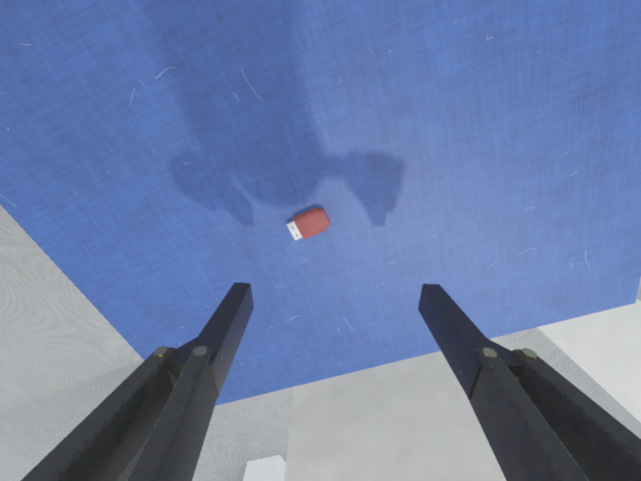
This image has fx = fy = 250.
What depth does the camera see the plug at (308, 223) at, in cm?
20.6 cm.
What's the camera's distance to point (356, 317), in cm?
25.9 cm.
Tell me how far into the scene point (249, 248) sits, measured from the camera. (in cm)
22.6 cm.
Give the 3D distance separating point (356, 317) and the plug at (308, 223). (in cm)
11.8 cm.
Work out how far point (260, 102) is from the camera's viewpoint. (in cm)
17.8 cm.
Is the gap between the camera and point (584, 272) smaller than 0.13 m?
No.
